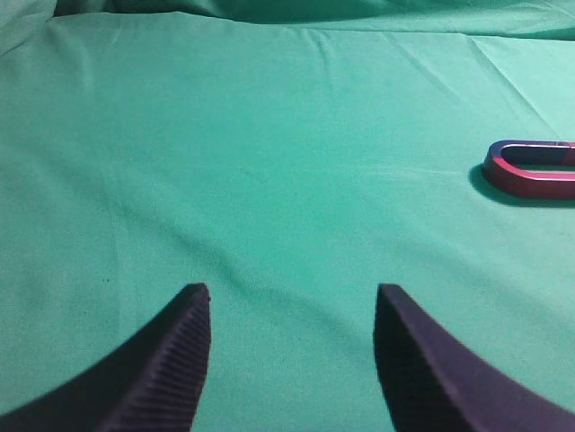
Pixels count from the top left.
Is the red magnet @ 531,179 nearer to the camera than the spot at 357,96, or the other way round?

the red magnet @ 531,179

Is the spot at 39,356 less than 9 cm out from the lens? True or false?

false

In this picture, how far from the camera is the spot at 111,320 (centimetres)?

23.2 cm

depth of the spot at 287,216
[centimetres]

30.2 cm

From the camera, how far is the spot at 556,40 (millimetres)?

597 mm

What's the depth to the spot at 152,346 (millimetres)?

85 mm

